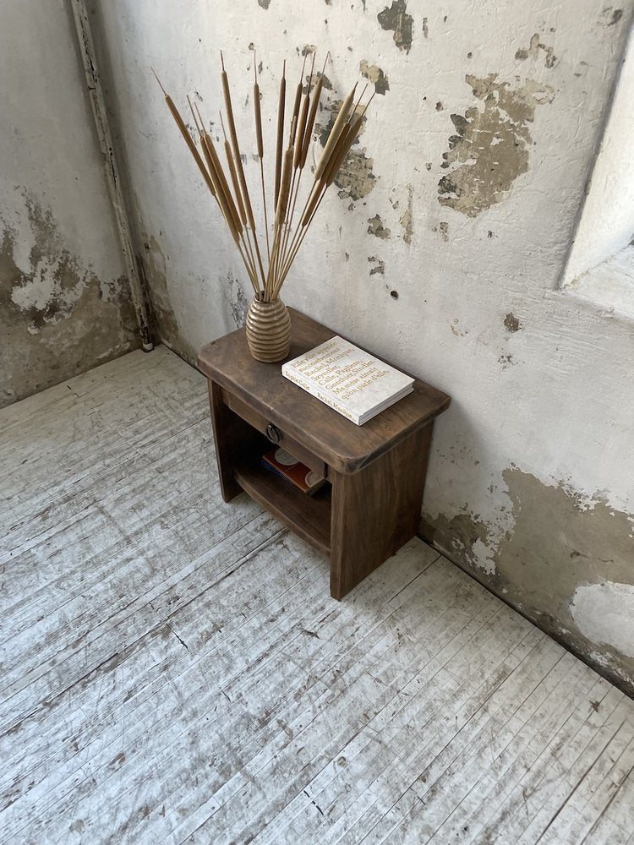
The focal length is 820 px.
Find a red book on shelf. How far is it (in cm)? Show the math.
Location: (292, 470)
Edge pixels: (265, 453), (319, 487)
Apparent size = √((319 − 265)² + (487 − 453)²) = 64 px
Real size ≈ 16.0 cm
Distance = focal length × real size / apparent size = 820 × 16.0 / 64 = 205.0 cm
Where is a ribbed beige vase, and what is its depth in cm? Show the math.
Location: (268, 330)
Edge pixels: (265, 302), (270, 362)
Apparent size = √((270 − 265)² + (362 − 302)²) = 60 px
Real size ≈ 12.9 cm
Distance = focal length × real size / apparent size = 820 × 12.9 / 60 = 176.3 cm
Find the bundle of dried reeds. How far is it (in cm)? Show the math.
Location: (285, 172)
Edge pixels: (256, 296), (303, 61)
Apparent size = √((303 − 256)² + (296 − 61)²) = 240 px
Real size ≈ 47.9 cm
Distance = focal length × real size / apparent size = 820 × 47.9 / 240 = 163.7 cm
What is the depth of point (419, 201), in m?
1.593
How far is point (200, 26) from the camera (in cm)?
181.8
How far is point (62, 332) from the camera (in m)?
2.485
